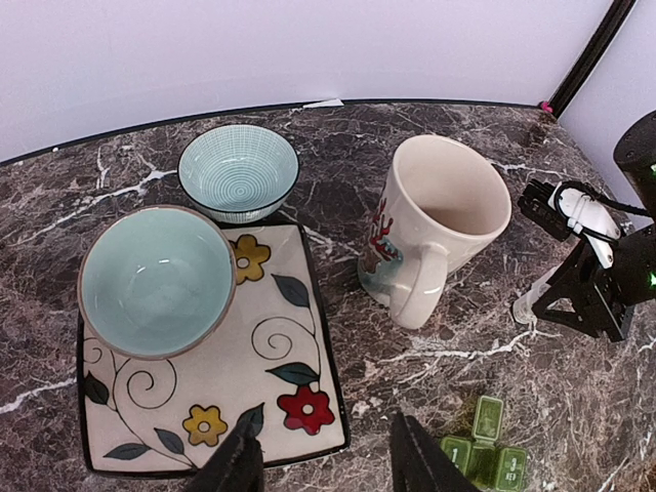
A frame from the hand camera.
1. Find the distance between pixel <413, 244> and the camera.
Around 22.7 cm.
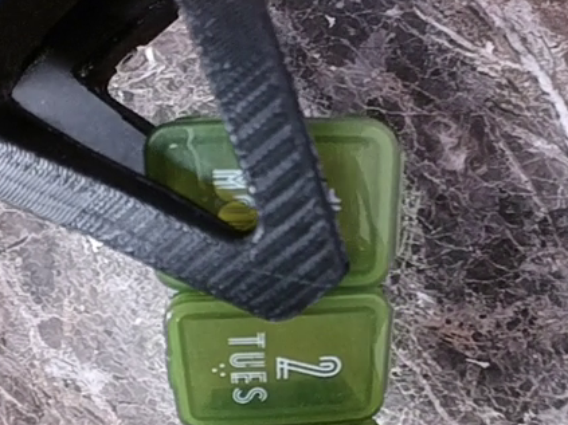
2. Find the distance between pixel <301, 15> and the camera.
Around 17.8 cm.
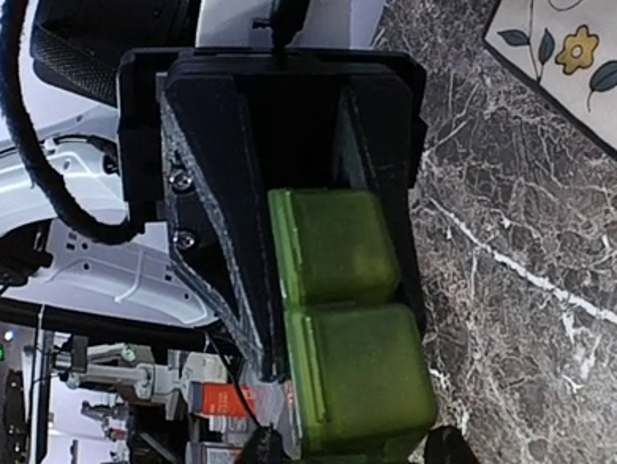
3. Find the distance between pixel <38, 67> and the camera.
Around 22.2 cm.
